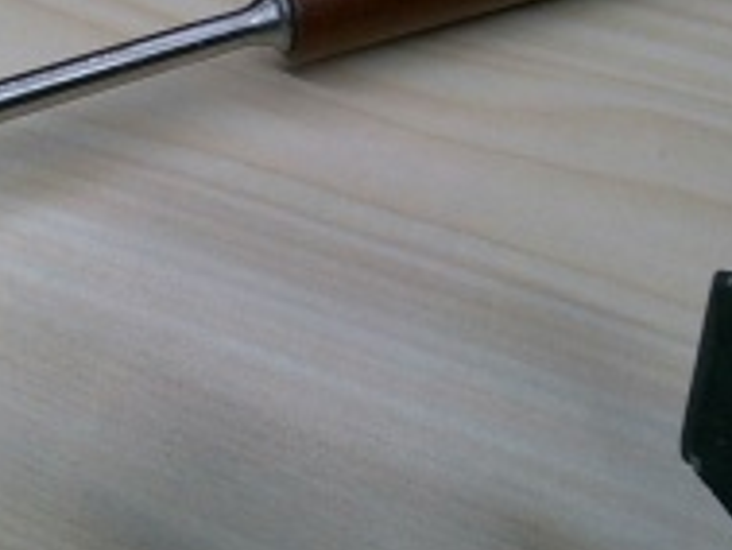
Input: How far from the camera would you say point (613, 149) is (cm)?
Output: 16.0
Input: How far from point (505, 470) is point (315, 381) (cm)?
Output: 3.0
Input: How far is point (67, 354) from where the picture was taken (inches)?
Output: 5.0
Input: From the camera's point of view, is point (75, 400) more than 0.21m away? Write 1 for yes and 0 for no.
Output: 0
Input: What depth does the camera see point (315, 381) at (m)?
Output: 0.131
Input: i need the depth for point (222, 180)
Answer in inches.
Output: 5.8
